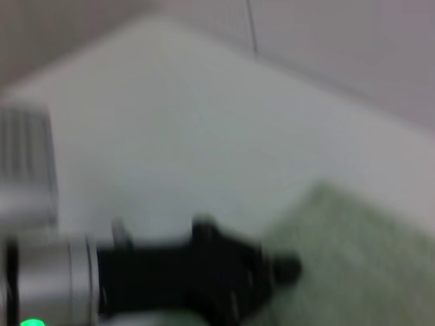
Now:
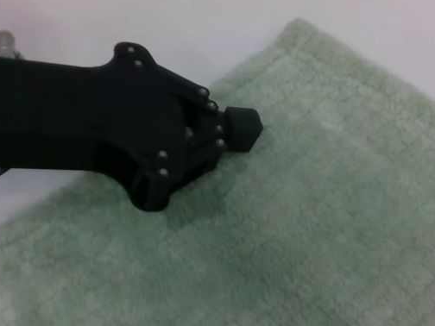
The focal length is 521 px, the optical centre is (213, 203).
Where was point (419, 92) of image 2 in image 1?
[421, 229]
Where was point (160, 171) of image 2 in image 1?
[233, 308]
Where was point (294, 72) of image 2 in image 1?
[323, 219]
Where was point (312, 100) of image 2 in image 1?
[340, 240]
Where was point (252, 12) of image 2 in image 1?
[286, 174]
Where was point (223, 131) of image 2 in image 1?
[275, 272]
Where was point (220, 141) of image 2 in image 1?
[274, 280]
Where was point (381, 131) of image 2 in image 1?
[395, 262]
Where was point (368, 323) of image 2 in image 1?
out of view
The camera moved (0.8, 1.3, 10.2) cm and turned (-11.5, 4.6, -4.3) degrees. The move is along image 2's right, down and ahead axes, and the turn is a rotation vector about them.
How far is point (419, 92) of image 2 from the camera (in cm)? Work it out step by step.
Same point in image 1: (421, 229)
Lens distortion: small
With the camera's turn undone = (421, 229) rotated by (11.5, -4.6, 4.3) degrees = (377, 138)
Parallax in y = 138 - 92 = 46 px
Pixels from centre = 138 - 203 = -65 px
Depth = (focal length * move down - pixels from centre * move ahead) / parallax = (521 * 1.3 - (-65) * 10.2) / 46 = (677.3 - (-663)) / 46 = 1340.3 / 46 = 29.1 cm
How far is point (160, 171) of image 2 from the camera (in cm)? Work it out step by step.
Same point in image 1: (233, 308)
Lens distortion: small
With the camera's turn undone = (233, 308) rotated by (11.5, -4.6, 4.3) degrees = (187, 202)
Parallax in y = 202 - 171 = 31 px
Pixels from centre = 202 - 203 = -1 px
Depth = (focal length * move down - pixels from centre * move ahead) / parallax = (521 * 1.3 - (-1) * 10.2) / 31 = (677.3 - (-10.2)) / 31 = 687.5 / 31 = 22.2 cm
